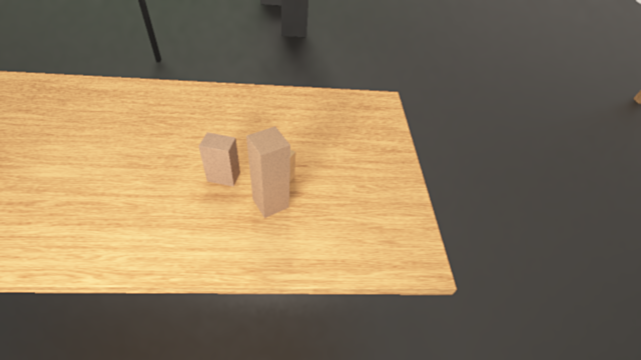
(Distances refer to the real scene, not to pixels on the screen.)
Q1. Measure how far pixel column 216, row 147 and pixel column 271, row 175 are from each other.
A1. Approximately 159mm.

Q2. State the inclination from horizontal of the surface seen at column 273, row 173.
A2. Approximately 90 deg.

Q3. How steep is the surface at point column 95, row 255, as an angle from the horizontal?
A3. Approximately 0 deg.

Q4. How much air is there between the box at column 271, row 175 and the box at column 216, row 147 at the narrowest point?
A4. Approximately 63mm.

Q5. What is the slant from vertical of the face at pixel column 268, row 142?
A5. Approximately 90 deg.

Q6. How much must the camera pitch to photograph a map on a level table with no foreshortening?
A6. Approximately 42 deg.

